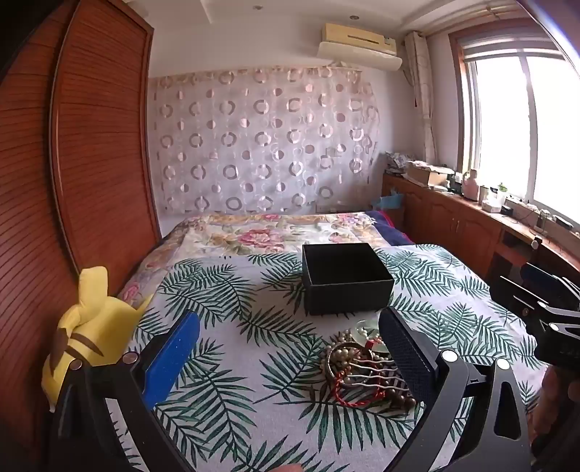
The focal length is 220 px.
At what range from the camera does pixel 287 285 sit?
389 mm

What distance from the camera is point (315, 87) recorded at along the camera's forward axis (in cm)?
173.9

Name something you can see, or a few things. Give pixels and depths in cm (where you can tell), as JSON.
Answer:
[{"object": "black box", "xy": [346, 277]}, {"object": "wooden wardrobe", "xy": [90, 145]}, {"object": "red cord", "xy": [353, 393]}, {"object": "yellow plush toy", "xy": [86, 333]}, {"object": "bed", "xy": [225, 290], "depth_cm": 37.7}, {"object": "long wooden worktop", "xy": [471, 207], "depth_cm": 109.7}]

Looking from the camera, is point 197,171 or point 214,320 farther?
point 197,171

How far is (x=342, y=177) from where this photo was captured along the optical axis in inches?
84.79

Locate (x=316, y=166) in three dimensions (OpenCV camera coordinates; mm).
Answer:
(265, -803, 2101)

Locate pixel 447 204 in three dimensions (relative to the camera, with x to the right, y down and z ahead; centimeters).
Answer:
(117.0, -31.9, 133.2)

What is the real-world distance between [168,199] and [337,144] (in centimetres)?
181.3

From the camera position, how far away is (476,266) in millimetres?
1079

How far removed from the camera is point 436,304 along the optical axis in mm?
319

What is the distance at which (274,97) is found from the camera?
1.754 metres

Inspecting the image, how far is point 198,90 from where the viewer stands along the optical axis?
1.616 m

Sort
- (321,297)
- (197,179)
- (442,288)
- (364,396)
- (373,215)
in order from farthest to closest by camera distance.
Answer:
(197,179) > (373,215) > (442,288) > (321,297) > (364,396)

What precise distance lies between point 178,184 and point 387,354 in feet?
7.499

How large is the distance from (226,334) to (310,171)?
2048 millimetres

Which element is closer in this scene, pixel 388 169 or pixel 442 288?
pixel 442 288

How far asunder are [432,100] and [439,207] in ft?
3.922

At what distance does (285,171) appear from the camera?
6.855 feet
